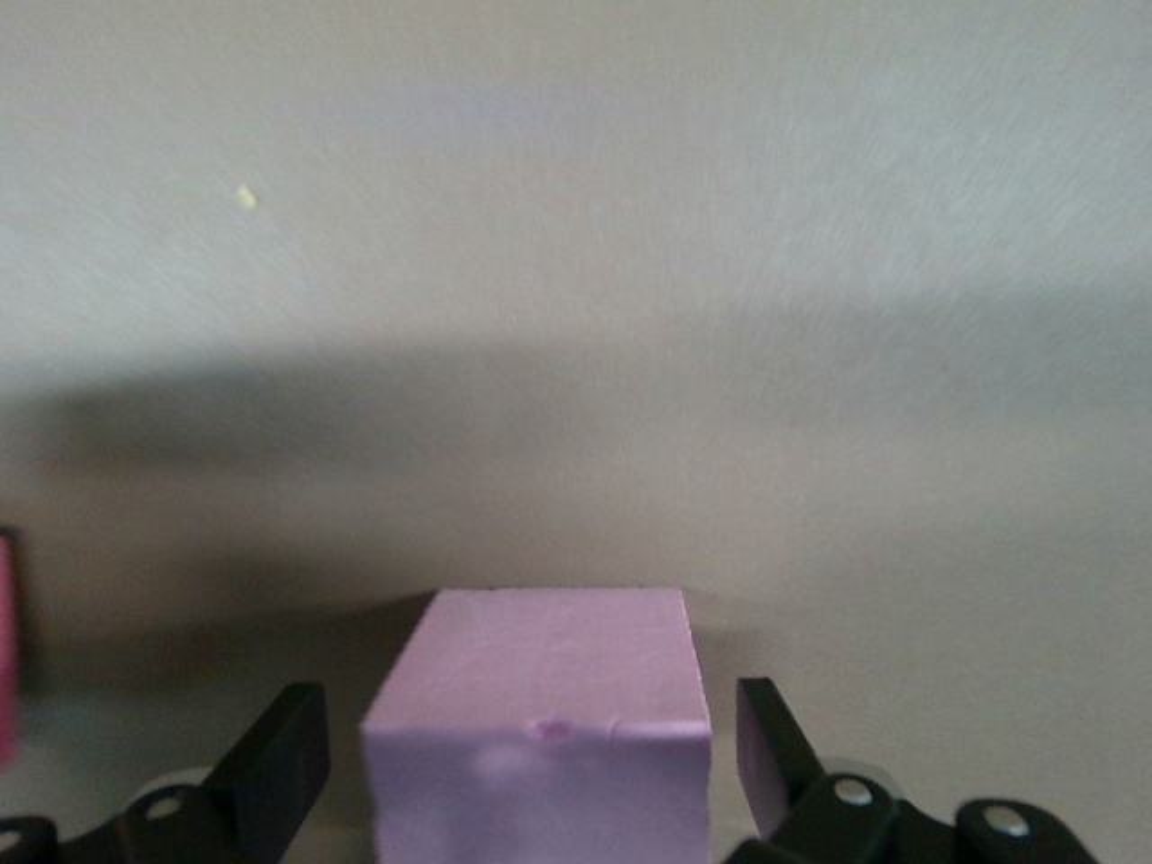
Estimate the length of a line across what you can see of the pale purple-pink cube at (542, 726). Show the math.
Physical size ≈ 5.7 cm
Edge pixels: (362, 726), (710, 726)
Size in pixels = 710 - 362 = 348 px
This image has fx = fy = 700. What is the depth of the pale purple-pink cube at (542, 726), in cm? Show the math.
Depth = focal length × physical size / size in pixels = 700 × 5.7 / 348 = 11.5 cm
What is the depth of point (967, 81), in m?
0.15
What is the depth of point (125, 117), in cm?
16.1
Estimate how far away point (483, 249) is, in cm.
16.4
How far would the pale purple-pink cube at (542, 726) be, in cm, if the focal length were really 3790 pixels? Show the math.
Depth = focal length × physical size / size in pixels = 3790 × 5.7 / 348 = 62.1 cm
